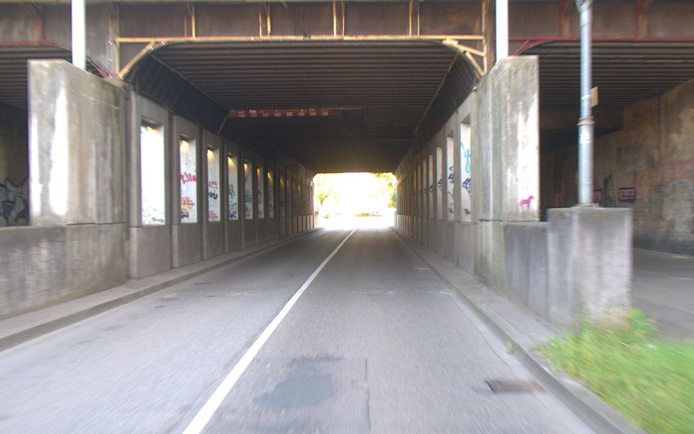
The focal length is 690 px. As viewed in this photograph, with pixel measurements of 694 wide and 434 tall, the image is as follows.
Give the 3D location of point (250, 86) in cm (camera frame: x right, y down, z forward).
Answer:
(-268, -346, 1947)

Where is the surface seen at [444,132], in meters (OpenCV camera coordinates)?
(2.96, -2.45, 21.06)

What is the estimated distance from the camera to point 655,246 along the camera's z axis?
20771mm

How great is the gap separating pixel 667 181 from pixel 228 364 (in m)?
16.6

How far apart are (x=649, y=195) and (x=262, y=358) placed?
17293 mm

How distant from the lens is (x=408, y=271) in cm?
1801

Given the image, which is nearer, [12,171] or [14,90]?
[14,90]

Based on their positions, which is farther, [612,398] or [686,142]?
[686,142]

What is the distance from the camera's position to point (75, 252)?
11.8 m

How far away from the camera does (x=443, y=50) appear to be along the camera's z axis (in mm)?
15288

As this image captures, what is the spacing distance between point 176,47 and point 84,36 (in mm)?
2302

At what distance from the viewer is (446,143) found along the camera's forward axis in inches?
792

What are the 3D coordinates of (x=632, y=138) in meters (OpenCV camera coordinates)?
(9.39, -2.47, 22.49)

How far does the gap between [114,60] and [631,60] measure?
1167 cm

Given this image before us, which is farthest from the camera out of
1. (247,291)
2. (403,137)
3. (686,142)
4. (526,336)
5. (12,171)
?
(403,137)

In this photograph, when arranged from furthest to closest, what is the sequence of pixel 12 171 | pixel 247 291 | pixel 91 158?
pixel 12 171
pixel 247 291
pixel 91 158

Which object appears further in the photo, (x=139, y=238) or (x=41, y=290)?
(x=139, y=238)

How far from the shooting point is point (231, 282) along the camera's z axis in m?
15.6

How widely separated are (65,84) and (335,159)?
1267 inches

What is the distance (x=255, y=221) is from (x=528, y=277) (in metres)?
21.6

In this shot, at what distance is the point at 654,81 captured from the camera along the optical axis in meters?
18.9

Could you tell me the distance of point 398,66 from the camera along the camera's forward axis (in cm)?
1689

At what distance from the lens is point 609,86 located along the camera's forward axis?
64.4 ft
